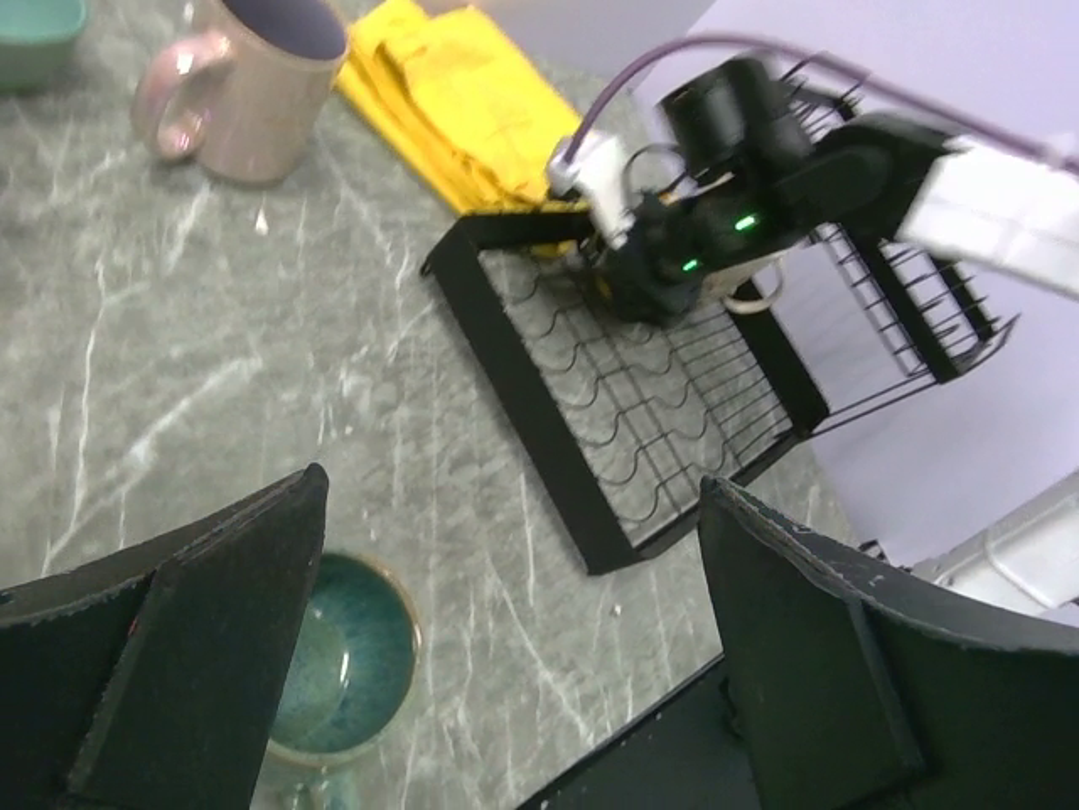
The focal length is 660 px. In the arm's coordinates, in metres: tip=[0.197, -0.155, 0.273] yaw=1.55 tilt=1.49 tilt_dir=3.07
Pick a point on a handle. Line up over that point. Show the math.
Handle: at (204, 51)
Going straight down, the gripper lands at: (205, 677)
Offset right in the image ≈ -0.113 m
Offset up in the image ≈ 0.300 m
Image right, in the arm's axes = (cos(yaw), sin(yaw)) = (cos(1.55), sin(1.55)) = (0.021, 1.000)
Image up, in the arm's axes = (-sin(yaw), cos(yaw)) = (-1.000, 0.021)
Move = offset right × image right + offset up × image up = -0.113 × (0.021, 1.000) + 0.300 × (-1.000, 0.021) = (-0.302, -0.107) m
New position = tip + move = (0.197, -0.155) + (-0.302, -0.107) = (-0.105, -0.262) m
Length of the move = √((-0.302)² + (-0.107)²) = 0.320 m
Lined up already (within 0.02 m)? 0.320 ≥ 0.02, so no
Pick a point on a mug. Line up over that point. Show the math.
Mug: at (233, 93)
Going straight down, the gripper lands at: (205, 677)
Offset right in the image ≈ -0.093 m, after correcting for the viewing angle (in raw pixels, the point is right of the landing spot)
Offset up in the image ≈ 0.310 m
Image right, in the arm's axes = (cos(yaw), sin(yaw)) = (cos(1.55), sin(1.55)) = (0.021, 1.000)
Image up, in the arm's axes = (-sin(yaw), cos(yaw)) = (-1.000, 0.021)
Move = offset right × image right + offset up × image up = -0.093 × (0.021, 1.000) + 0.310 × (-1.000, 0.021) = (-0.312, -0.086) m
New position = tip + move = (0.197, -0.155) + (-0.312, -0.086) = (-0.115, -0.241) m
Length of the move = √((-0.312)² + (-0.086)²) = 0.324 m
Lined up already (within 0.02 m)? 0.324 ≥ 0.02, so no
